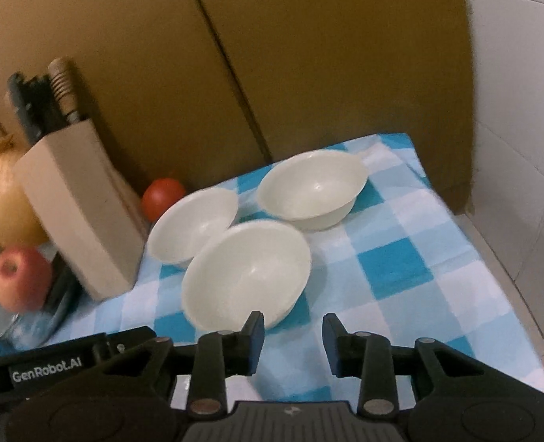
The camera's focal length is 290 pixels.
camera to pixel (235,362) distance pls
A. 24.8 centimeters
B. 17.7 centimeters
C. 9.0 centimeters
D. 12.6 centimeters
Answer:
C. 9.0 centimeters
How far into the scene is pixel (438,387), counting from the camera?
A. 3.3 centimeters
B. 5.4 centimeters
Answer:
B. 5.4 centimeters
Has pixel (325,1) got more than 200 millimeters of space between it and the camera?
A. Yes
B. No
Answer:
A. Yes
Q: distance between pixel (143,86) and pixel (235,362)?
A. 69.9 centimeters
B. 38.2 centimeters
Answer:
B. 38.2 centimeters
